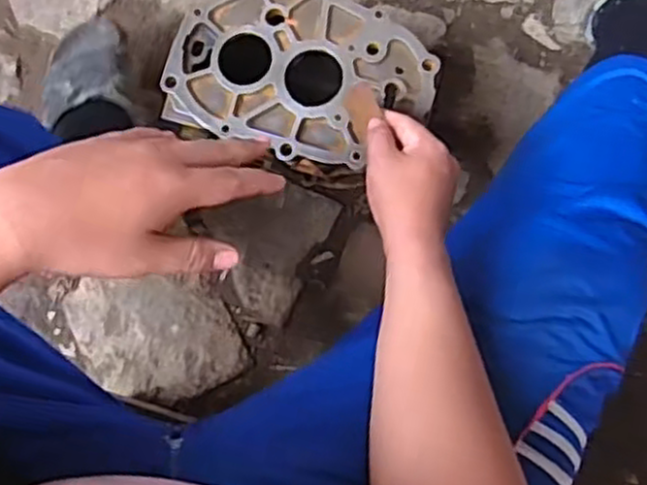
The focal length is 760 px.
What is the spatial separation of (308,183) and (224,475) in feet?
1.71

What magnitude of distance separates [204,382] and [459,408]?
0.49 metres

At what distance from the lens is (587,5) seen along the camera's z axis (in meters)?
1.04

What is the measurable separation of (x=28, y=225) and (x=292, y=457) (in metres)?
0.26

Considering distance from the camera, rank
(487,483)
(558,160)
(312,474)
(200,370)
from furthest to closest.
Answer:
(200,370), (558,160), (312,474), (487,483)

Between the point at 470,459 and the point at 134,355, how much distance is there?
1.820 feet

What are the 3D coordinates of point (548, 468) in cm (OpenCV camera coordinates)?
(17.6, 17.5, 60.9)

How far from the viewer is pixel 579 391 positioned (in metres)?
0.62

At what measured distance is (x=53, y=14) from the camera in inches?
43.23

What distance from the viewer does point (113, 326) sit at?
96.5cm

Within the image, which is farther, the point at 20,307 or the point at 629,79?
the point at 20,307

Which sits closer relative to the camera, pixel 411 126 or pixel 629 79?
pixel 411 126

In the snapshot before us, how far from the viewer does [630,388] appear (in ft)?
3.12

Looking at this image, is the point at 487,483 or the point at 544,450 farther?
the point at 544,450

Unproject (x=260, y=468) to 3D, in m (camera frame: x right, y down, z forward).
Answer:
(-0.043, 0.156, 0.553)

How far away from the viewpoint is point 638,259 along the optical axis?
67.2 cm

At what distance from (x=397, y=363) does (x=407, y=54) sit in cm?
34.6

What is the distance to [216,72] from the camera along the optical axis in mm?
789

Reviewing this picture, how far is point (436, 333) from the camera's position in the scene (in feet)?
1.82

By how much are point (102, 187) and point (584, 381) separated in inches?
16.34

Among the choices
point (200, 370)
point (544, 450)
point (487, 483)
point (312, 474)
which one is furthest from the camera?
point (200, 370)

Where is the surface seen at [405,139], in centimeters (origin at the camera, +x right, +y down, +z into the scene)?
(7.2, -9.0, 64.8)

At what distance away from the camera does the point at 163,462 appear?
1.809 feet
